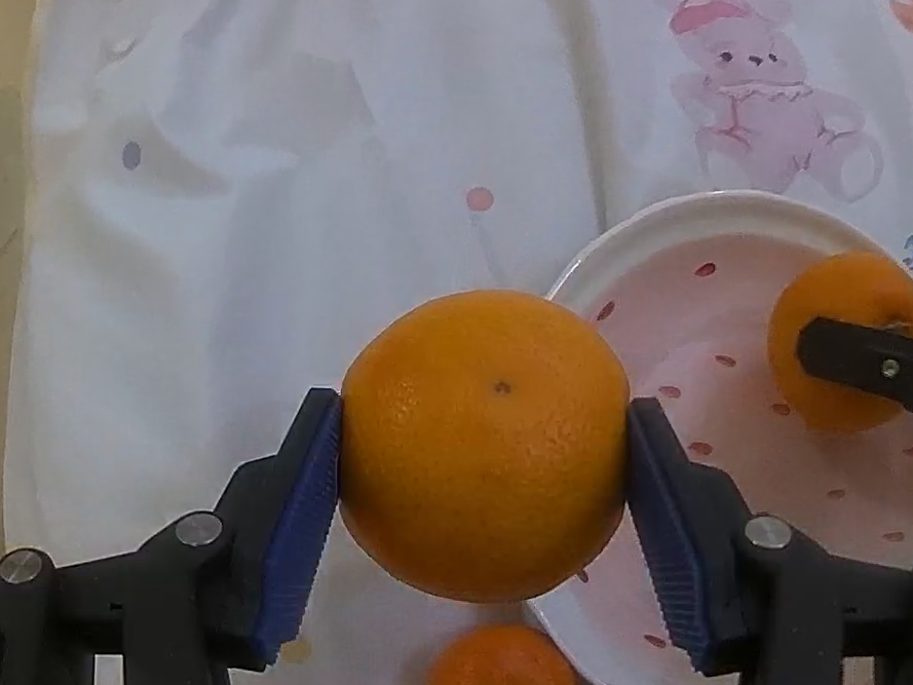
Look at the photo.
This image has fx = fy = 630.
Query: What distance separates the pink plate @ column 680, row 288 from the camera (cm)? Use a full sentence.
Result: The distance from the camera to the pink plate @ column 680, row 288 is 23.4cm.
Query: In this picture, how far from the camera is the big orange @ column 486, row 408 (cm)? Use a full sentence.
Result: The z-distance from the camera to the big orange @ column 486, row 408 is 10.3cm.
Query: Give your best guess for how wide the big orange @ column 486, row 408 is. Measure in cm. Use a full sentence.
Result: The true width of the big orange @ column 486, row 408 is 5.0cm.
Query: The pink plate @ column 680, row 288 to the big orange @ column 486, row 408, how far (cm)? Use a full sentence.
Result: In the real scene, the pink plate @ column 680, row 288 and the big orange @ column 486, row 408 are separated by 15.2cm, point to point.
